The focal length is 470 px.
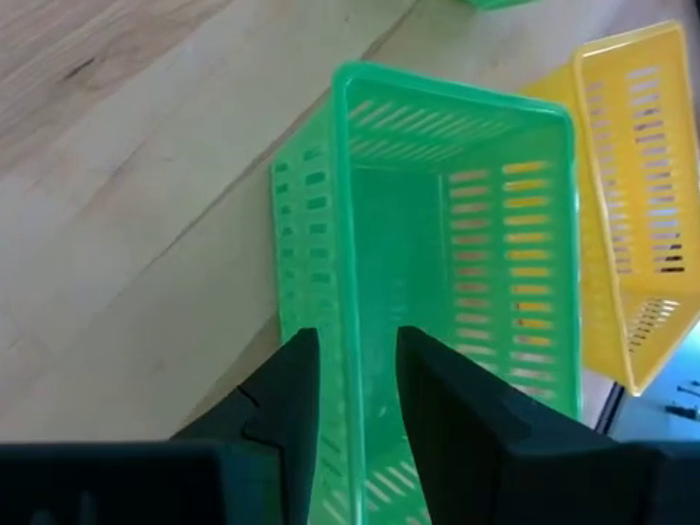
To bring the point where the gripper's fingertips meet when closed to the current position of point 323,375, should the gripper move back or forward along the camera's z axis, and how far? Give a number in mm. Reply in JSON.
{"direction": "forward", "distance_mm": 28}

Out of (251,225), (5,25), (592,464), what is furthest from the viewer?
(251,225)

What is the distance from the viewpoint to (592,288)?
8.50 inches

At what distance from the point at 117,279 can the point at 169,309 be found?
0.019 metres

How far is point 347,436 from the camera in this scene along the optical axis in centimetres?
12.3

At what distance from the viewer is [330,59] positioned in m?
0.185

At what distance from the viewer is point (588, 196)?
0.197m

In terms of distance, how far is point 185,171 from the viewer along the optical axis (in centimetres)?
14.9

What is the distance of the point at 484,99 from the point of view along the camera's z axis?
0.493ft

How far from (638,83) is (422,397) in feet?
0.842

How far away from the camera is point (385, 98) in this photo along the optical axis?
0.135 m

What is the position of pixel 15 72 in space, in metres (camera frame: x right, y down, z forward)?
(-0.090, -0.051, 0.120)

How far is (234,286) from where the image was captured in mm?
160

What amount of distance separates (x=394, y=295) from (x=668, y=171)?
0.597 ft

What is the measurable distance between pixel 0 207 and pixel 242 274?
7.3cm

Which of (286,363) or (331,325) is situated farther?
(331,325)

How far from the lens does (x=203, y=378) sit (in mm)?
153

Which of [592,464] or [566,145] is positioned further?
[566,145]

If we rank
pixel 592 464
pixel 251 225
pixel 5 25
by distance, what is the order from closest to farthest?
pixel 592 464 < pixel 5 25 < pixel 251 225

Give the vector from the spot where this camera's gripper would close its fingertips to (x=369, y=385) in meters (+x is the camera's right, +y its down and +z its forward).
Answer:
(0.006, 0.031, 0.087)

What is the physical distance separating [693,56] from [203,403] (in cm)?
47.6

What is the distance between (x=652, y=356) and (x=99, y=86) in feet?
0.882

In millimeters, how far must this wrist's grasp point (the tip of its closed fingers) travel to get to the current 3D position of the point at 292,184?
63

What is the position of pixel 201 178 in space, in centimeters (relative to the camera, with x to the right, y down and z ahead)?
(-4.9, -2.8, 15.3)

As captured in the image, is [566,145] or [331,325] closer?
[331,325]

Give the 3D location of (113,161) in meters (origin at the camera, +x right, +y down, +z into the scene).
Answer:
(-0.071, -0.030, 0.135)

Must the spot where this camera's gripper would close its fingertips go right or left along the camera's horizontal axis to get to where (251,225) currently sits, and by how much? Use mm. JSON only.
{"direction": "left", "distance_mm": 36}
